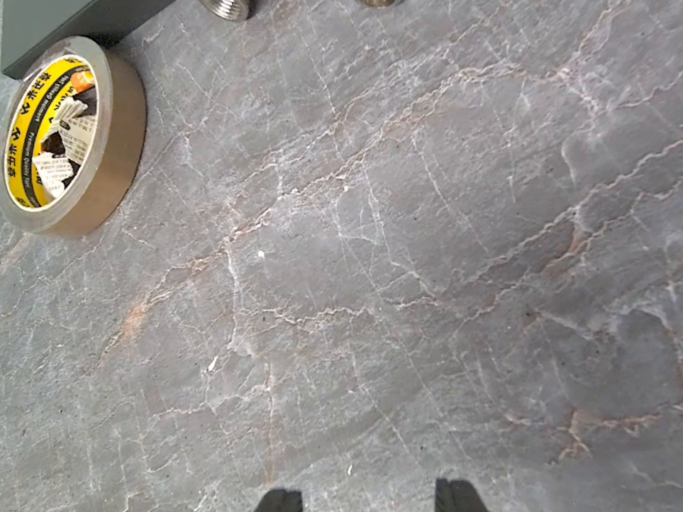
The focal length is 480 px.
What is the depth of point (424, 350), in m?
0.16
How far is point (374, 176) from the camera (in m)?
0.18
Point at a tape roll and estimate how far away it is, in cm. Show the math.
Pixel: (68, 211)
Edges: (46, 232), (99, 46)
Size in the image = sqrt((99 - 46)^2 + (232 - 46)^2) = 193 px
Physical size ≈ 9.5 cm
Distance from the camera = focal length * physical size / size in the image = 480 * 9.5 / 193 = 23.6 cm
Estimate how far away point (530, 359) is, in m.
0.15
